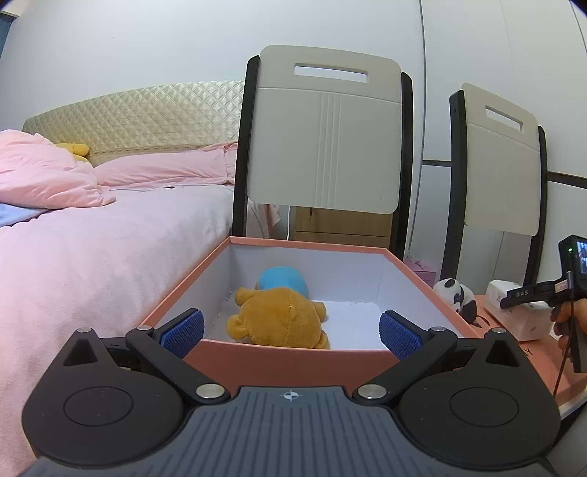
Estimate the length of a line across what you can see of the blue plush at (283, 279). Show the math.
Physical span ≈ 7.8 cm
Opposite edges: (260, 275), (306, 284)
Apparent span = √((306 − 260)² + (284 − 275)²) = 47 px
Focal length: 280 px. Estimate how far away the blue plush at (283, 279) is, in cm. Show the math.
Depth = focal length × physical span ÷ apparent span = 280 × 7.8 ÷ 47 = 46.5 cm
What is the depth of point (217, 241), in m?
0.450
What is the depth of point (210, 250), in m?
0.415
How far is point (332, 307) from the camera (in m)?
0.509
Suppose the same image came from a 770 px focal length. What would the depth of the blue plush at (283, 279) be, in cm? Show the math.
Depth = focal length × physical span ÷ apparent span = 770 × 7.8 ÷ 47 = 127.8 cm
